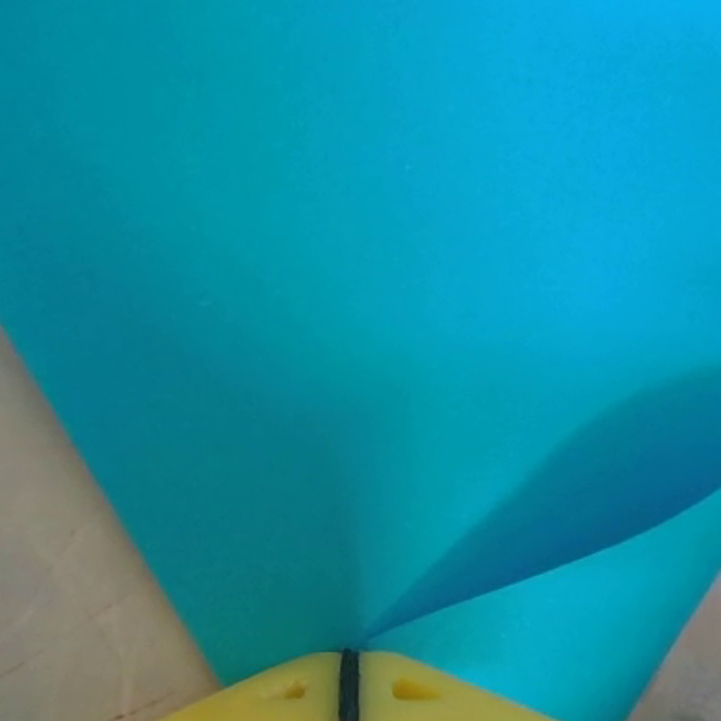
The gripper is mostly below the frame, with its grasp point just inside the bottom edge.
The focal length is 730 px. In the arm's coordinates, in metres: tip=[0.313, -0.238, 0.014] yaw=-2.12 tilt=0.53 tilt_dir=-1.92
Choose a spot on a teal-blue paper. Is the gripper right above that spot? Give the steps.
Teal-blue paper: at (413, 285)
Going straight down, the gripper lands at: (342, 685)
Error right in the image ≈ 0.009 m
Error up in the image ≈ 0.051 m
Image right, in the arm's axes = (cos(yaw), sin(yaw)) = (cos(-2.12), sin(-2.12)) = (-0.522, -0.853)
Image up, in the arm's axes = (-sin(yaw), cos(yaw)) = (0.853, -0.522)
Move = error right · image right + error up · image up = 0.009 · (-0.522, -0.853) + 0.051 · (0.853, -0.522) = (0.039, -0.034) m
Target = tip + move = (0.313, -0.238) + (0.039, -0.034) = (0.352, -0.272) m
Length of the move = √(0.039² + (-0.034)²) = 0.052 m
Lined up (within 0.02 m)? 0.052 ≥ 0.02, so no
